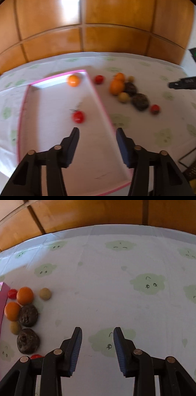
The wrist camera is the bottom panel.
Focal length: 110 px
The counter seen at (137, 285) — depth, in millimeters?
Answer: roughly 189 mm
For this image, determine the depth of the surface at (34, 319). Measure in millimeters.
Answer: roughly 179 mm
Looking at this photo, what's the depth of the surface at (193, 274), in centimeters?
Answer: roughly 17.8 cm
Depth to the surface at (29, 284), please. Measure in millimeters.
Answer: roughly 242 mm
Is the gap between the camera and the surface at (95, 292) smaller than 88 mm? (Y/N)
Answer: N
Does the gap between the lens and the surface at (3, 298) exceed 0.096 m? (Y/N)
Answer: Y
